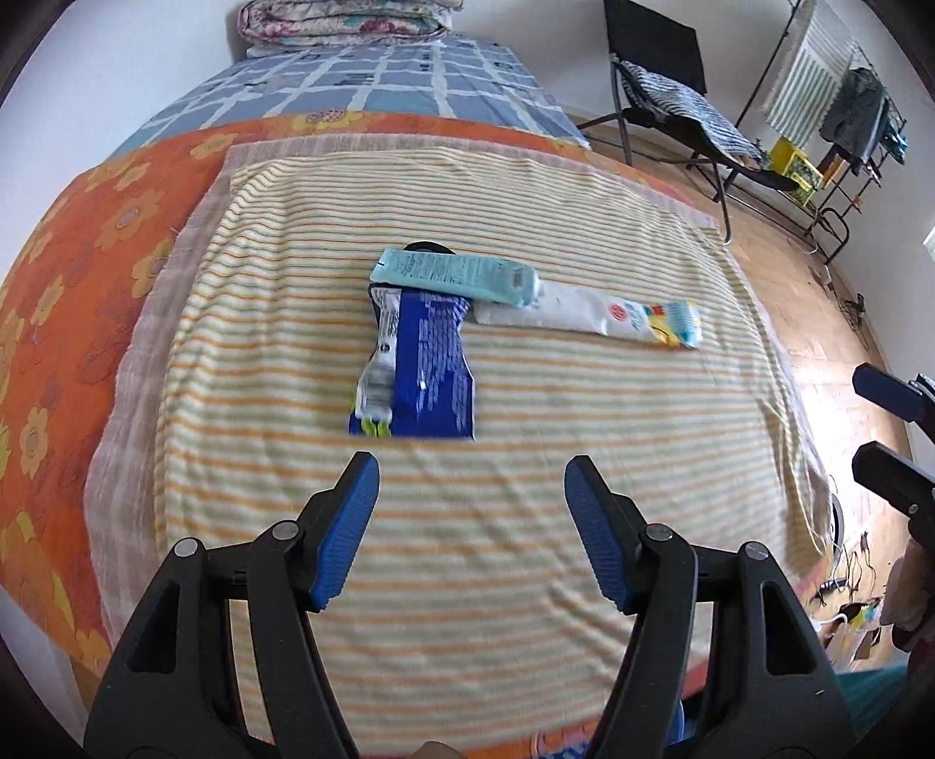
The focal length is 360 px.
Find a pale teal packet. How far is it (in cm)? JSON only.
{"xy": [456, 275], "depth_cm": 21.4}
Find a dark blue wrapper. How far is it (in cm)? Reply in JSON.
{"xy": [430, 365], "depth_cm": 18.8}
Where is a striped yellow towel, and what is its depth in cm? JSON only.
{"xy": [526, 526], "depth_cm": 17.1}
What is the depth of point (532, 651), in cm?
14.0
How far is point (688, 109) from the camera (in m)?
0.75
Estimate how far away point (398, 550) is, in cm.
15.3
